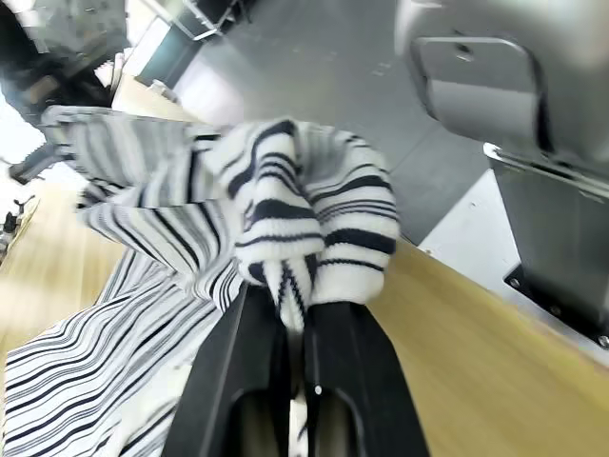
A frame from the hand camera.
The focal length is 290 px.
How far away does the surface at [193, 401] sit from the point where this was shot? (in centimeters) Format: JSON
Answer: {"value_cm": 5.4}
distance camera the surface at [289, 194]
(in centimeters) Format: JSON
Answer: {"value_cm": 7.3}
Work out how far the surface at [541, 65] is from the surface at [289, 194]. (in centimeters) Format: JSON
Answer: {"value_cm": 14.6}
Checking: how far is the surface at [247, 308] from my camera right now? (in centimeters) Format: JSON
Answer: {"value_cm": 6.3}
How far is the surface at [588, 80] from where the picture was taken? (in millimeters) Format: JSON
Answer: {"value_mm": 125}
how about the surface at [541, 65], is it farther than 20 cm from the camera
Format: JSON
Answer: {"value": false}
